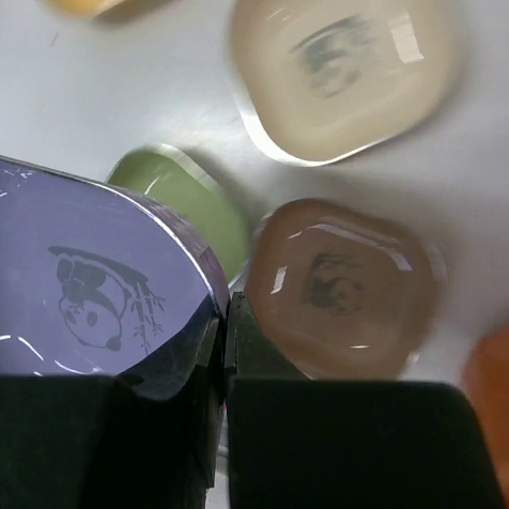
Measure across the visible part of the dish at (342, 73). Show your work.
Real size ≈ 16.0 cm
Edges: (241, 80), (453, 80)
Apparent size = 453 − 241 = 212 px
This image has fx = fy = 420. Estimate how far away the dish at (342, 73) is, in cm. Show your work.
Distance from the camera = focal length × real size ÷ apparent size = 420 × 16.0 ÷ 212 = 31.7 cm
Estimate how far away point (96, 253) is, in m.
0.174
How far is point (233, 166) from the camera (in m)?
0.360
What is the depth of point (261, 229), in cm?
33.4
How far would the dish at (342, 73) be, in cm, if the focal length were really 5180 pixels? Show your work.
Distance from the camera = focal length × real size ÷ apparent size = 5180 × 16.0 ÷ 212 = 390.9 cm
